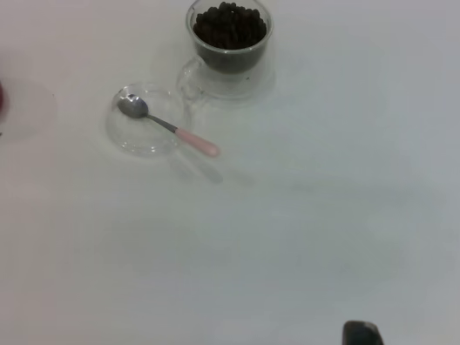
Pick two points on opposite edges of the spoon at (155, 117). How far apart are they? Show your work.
True size ~ 11.9 cm
Endpoints: (119, 99), (219, 149)
Size in pixels = sqrt((219 - 119)**2 + (149 - 99)**2) = 112 px
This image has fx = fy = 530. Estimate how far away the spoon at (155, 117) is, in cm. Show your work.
Distance from the camera = focal length * true size / size in pixels = 530 * 11.9 / 112 = 56.3 cm
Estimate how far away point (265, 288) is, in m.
0.478
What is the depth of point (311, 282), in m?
0.485
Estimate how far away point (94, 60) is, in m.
0.585
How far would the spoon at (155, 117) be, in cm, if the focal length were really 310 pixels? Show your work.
Distance from the camera = focal length * true size / size in pixels = 310 * 11.9 / 112 = 32.9 cm
